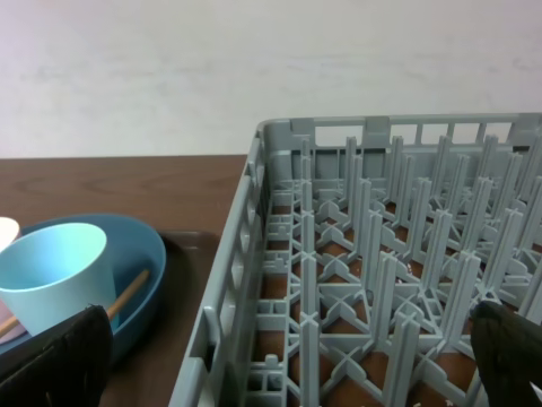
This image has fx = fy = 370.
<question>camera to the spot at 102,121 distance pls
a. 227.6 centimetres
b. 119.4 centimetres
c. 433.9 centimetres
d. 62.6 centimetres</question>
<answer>d.</answer>
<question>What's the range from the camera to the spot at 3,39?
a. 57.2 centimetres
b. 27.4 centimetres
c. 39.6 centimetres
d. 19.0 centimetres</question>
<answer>a.</answer>
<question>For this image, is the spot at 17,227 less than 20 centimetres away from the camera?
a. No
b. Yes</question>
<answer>a.</answer>
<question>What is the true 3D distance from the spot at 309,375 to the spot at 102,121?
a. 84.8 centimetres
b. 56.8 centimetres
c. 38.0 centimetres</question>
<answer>b.</answer>
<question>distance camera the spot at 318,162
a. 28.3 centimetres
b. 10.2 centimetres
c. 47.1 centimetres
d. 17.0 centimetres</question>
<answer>c.</answer>
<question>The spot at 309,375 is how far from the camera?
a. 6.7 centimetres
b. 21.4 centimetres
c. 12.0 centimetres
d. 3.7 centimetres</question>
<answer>b.</answer>
